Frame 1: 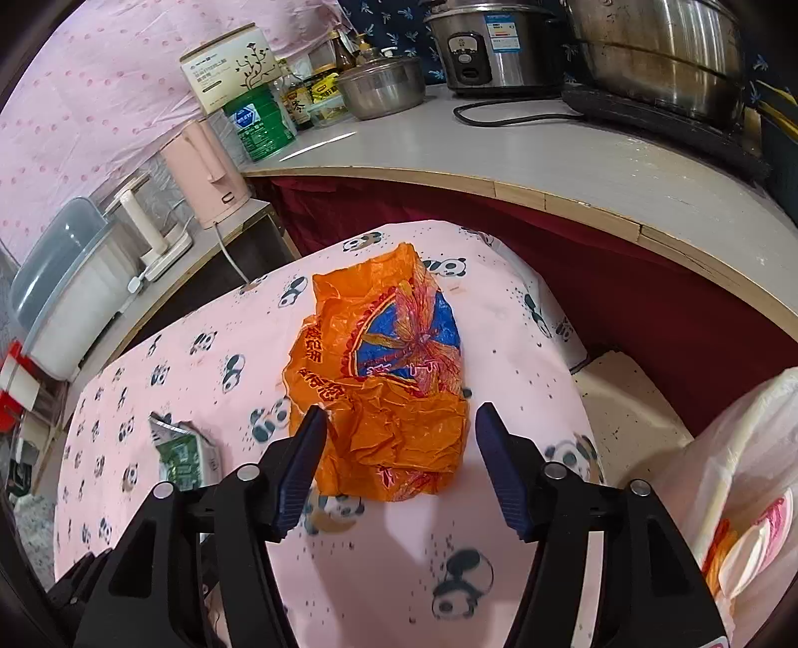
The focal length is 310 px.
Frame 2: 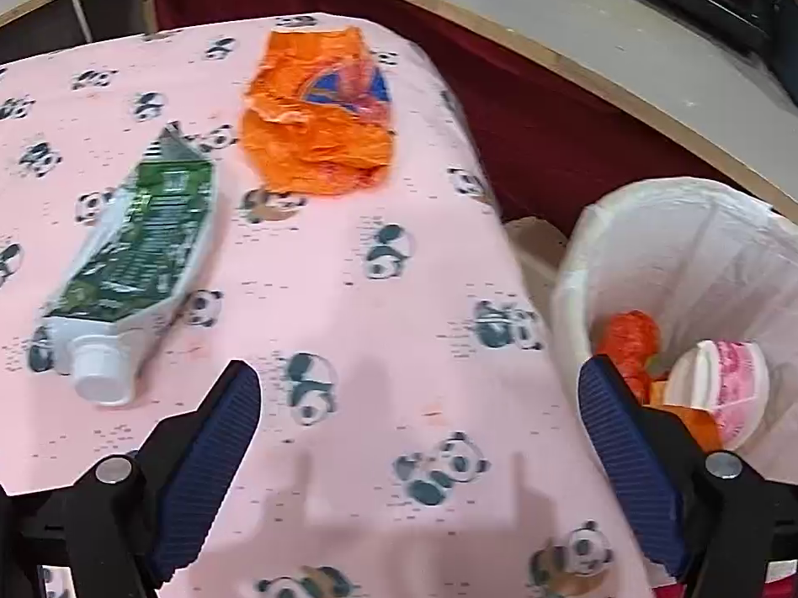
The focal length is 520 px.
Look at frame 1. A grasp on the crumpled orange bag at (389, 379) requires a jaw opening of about 85 millimeters.
